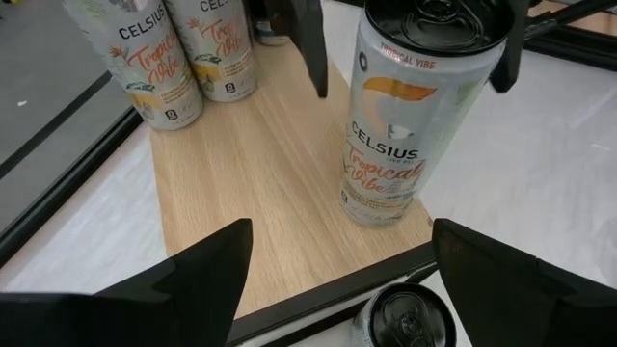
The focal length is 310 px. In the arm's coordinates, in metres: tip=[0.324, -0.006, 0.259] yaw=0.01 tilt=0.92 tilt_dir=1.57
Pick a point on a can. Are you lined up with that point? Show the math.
Can: at (410, 115)
Where the gripper would land if lowered straight down: (327, 289)
Offset right in the image: about 0.028 m
Offset up in the image: about 0.044 m
Image right, in the arm's axes = (cos(yaw), sin(yaw)) = (cos(0.01), sin(0.01)) = (1.000, 0.010)
Image up, in the arm's axes = (-sin(yaw), cos(yaw)) = (-0.010, 1.000)
Move = offset right * image right + offset up * image up = 0.028 * (1.000, 0.010) + 0.044 * (-0.010, 1.000) = (0.028, 0.044) m
New position = tip + move = (0.324, -0.006) + (0.028, 0.044) = (0.352, 0.038) m
Length of the move = sqrt(0.028^2 + 0.044^2) = 0.052 m
Lined up (within 0.02 m)? 0.052 >= 0.02, so no
